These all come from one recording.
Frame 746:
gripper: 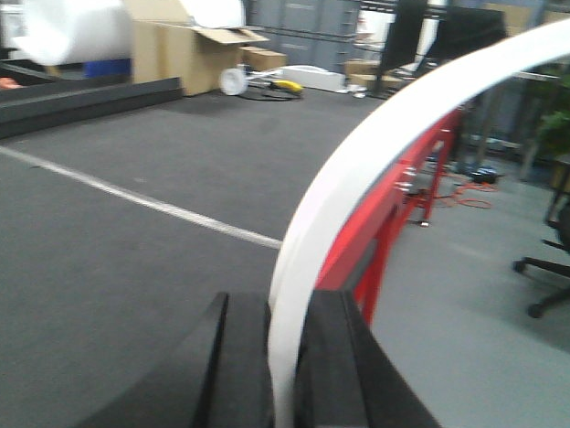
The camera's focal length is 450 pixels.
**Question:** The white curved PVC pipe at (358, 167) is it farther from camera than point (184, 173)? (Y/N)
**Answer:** N

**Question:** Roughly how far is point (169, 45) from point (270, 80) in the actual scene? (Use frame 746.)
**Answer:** I'd say 0.55m.

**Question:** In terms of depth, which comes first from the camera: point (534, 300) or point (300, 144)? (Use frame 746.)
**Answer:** It looks like point (300, 144) is nearer.

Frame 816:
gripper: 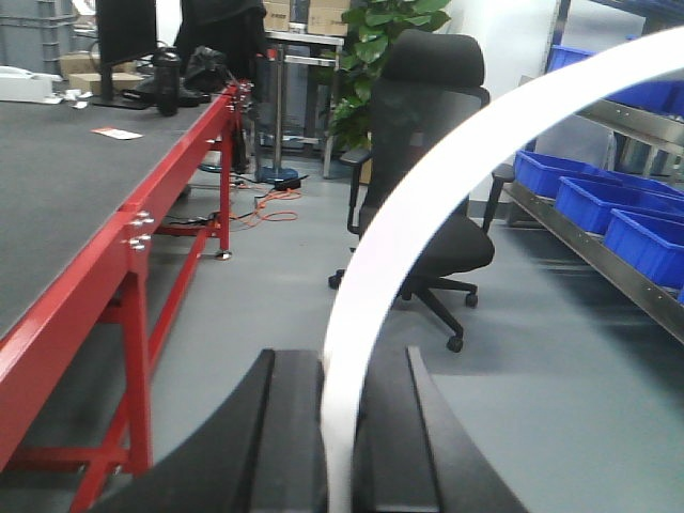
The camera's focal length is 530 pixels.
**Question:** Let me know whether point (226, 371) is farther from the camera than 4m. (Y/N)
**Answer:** N

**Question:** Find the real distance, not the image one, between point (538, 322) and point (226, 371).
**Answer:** approx 1.32m

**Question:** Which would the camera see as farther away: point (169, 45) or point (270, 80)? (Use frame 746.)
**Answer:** Point (270, 80) is more distant.

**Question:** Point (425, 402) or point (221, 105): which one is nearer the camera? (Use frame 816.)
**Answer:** Point (425, 402) is closer.

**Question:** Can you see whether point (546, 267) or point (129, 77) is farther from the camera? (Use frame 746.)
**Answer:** Point (546, 267) is further.

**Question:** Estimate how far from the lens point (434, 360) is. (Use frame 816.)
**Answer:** The camera is 1.94m from point (434, 360).

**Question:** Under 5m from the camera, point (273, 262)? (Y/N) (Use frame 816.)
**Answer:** Y

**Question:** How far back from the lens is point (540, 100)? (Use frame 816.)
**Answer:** I'd say 0.09m.

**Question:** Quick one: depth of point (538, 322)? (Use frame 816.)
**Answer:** About 2.25m from the camera.

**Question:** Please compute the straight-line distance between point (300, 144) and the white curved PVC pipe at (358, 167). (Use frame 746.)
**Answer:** 1.27m or so.

